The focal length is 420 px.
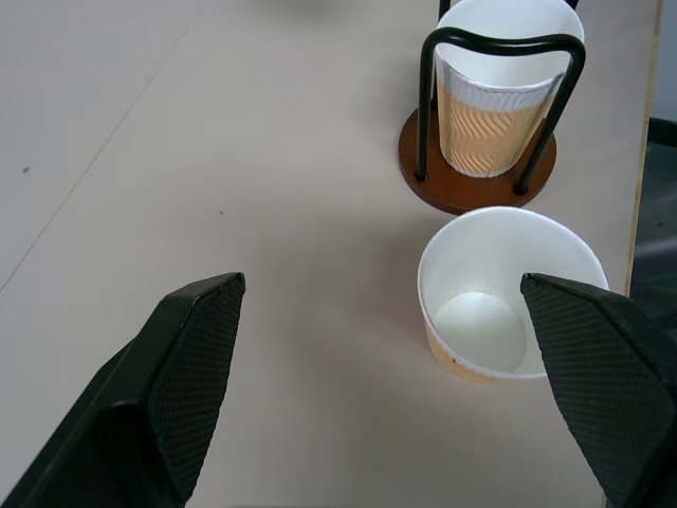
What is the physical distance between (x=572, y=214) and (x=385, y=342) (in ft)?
0.482

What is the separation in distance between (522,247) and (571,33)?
10.9cm

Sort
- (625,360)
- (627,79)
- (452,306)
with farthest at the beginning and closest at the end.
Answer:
(627,79), (452,306), (625,360)

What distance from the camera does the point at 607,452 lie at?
72mm

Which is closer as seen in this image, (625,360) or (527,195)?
(625,360)

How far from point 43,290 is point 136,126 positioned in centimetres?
15.2

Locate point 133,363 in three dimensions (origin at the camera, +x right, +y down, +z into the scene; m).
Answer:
(-0.031, 0.017, 0.063)

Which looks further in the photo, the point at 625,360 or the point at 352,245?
the point at 352,245

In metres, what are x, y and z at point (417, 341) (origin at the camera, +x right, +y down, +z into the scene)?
(0.046, 0.050, 0.244)

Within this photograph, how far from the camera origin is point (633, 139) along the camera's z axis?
0.280 m

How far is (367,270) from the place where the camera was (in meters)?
0.268

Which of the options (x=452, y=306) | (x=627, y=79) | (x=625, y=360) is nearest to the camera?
(x=625, y=360)

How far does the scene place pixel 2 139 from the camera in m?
0.370

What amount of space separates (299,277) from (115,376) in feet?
0.686

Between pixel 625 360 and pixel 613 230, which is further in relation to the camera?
pixel 613 230

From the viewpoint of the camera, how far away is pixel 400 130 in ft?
1.023

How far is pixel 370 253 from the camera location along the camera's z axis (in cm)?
27.3

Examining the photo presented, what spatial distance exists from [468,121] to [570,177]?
98mm

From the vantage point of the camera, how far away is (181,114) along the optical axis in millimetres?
350

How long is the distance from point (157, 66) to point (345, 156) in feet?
0.698

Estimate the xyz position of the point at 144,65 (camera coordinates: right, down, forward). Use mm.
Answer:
(-181, -178, 383)

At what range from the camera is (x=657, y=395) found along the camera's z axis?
6.0 cm

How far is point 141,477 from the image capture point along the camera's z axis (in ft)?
0.201
